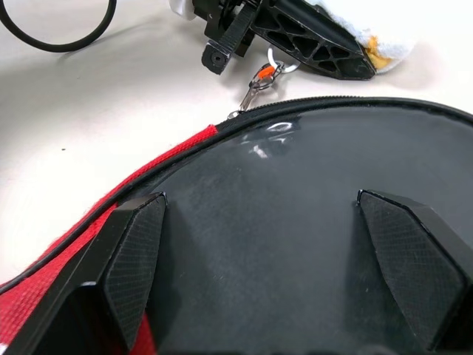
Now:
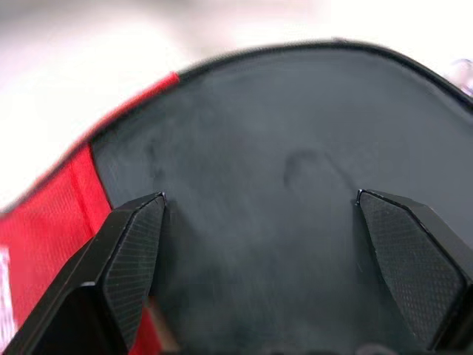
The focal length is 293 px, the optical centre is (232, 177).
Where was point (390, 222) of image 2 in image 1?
on the gripper
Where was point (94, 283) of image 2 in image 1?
on the gripper
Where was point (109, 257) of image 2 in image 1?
on the gripper
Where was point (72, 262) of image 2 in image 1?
on the gripper
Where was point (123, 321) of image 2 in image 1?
on the gripper
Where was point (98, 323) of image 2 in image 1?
on the gripper
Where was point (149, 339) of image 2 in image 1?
on the gripper
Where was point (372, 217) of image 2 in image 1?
on the gripper
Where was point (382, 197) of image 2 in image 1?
on the gripper
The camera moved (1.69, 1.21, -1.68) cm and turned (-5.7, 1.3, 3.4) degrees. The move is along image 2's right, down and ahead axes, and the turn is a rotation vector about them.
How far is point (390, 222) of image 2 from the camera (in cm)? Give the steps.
Match in image 1: it moves with the camera, so can't triangulate
Estimated depth ~ 8.2 cm
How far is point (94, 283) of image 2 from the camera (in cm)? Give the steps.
Match in image 1: it moves with the camera, so can't triangulate
Estimated depth ~ 5.7 cm
